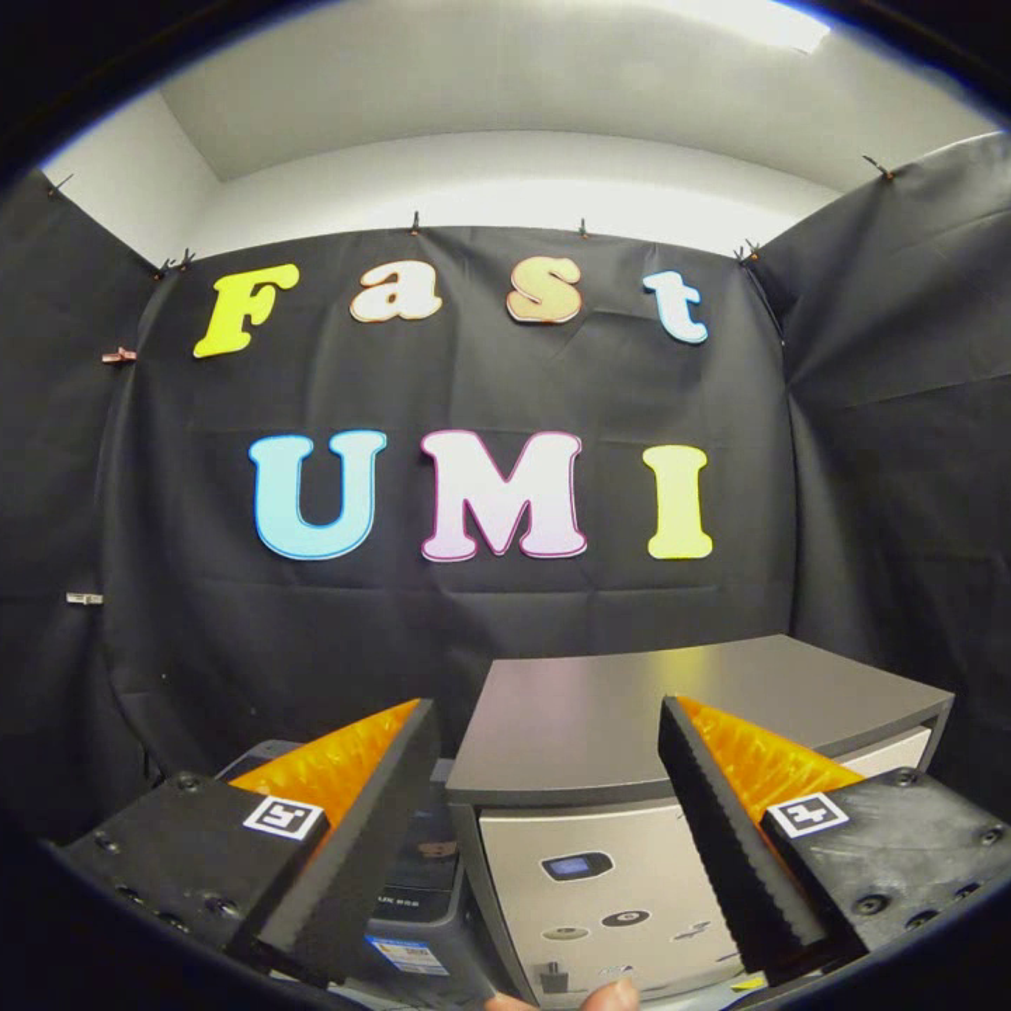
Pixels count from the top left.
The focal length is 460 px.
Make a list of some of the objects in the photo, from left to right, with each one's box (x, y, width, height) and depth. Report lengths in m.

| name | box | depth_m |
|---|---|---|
| black curtain | [104, 227, 689, 544] | 0.801 |
| yellow letter F | [194, 264, 105, 94] | 0.886 |
| blue letter U | [249, 430, 139, 130] | 0.868 |
| pink letter A | [421, 430, 166, 132] | 0.989 |
| black electronic device | [542, 851, 72, 31] | 0.192 |
| yellow letter I | [642, 445, 71, 114] | 1.020 |

